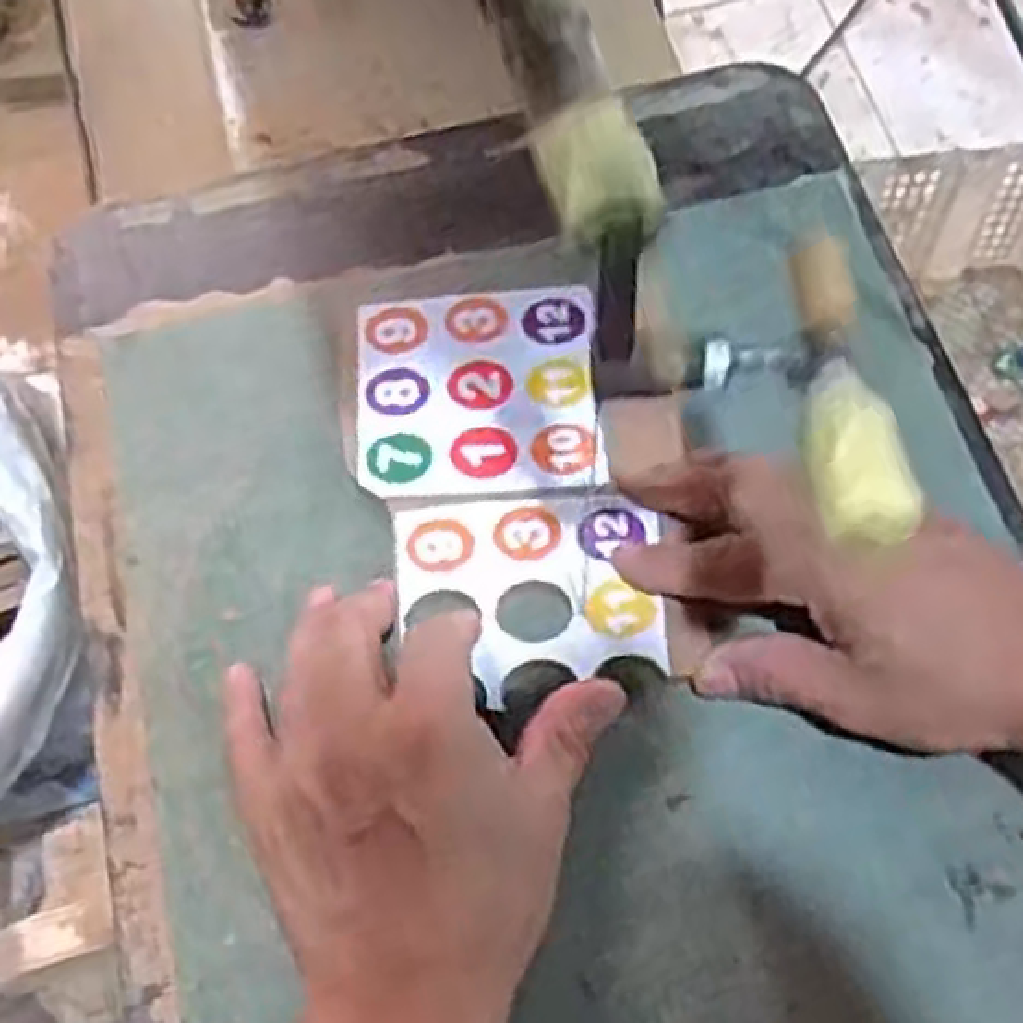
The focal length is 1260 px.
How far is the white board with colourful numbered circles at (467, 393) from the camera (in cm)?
51.2
